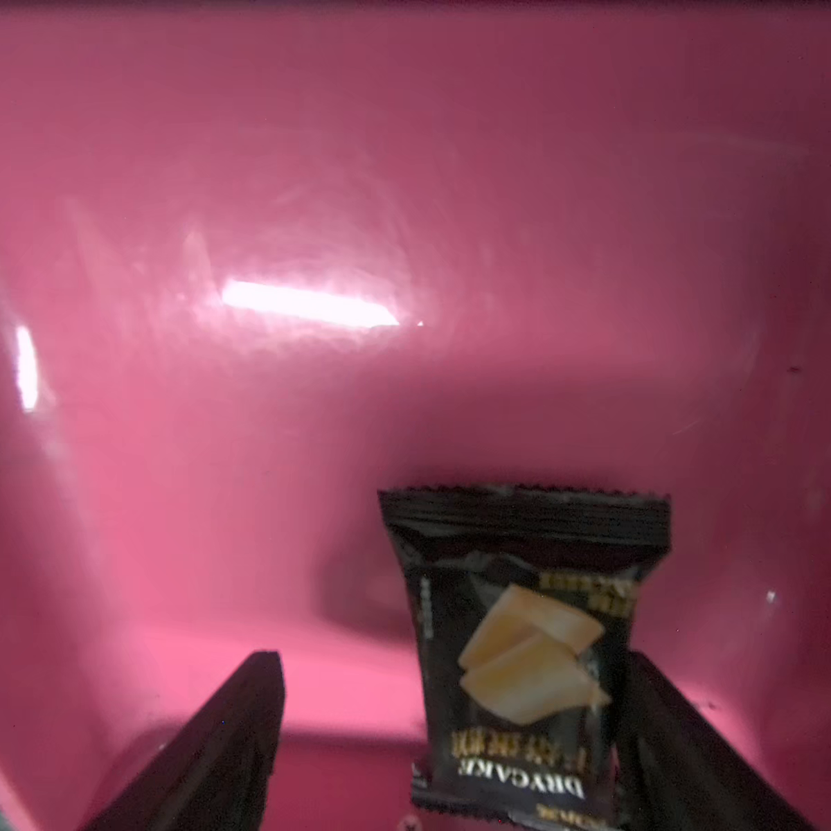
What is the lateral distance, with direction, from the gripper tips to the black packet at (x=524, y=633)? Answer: right by 1.4 centimeters
